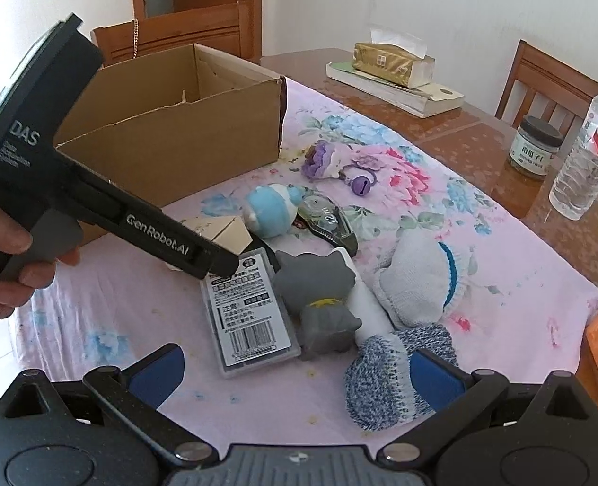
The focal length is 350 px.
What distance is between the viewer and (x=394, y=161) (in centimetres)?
42.5

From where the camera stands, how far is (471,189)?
39.5 cm

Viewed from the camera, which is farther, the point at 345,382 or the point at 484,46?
the point at 484,46

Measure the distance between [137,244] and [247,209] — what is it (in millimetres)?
138

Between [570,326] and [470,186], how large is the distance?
21.2 centimetres

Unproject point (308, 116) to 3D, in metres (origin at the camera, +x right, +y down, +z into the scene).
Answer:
(0.014, -0.187, 0.500)

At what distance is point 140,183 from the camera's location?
0.304 meters

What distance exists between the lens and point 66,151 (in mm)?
233

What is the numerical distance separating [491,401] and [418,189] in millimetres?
347

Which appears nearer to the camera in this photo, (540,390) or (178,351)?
(540,390)

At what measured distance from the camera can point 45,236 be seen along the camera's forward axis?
15.6 cm

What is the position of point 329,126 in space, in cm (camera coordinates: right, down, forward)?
(4.3, -16.7, 48.3)

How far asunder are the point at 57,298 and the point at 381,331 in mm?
269

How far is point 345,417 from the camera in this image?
20.3cm

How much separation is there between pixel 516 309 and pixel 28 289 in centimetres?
37.4

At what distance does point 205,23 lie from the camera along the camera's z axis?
2.357ft

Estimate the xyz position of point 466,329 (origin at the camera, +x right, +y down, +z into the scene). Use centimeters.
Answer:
(13.4, 6.7, 25.3)

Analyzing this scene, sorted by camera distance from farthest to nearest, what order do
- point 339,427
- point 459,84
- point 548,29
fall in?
1. point 459,84
2. point 548,29
3. point 339,427

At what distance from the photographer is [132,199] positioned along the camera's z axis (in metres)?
0.153

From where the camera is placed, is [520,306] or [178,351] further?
[520,306]

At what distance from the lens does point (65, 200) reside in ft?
0.446

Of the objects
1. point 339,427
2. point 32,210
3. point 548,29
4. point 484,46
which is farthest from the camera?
point 484,46

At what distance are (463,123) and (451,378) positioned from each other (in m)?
0.573
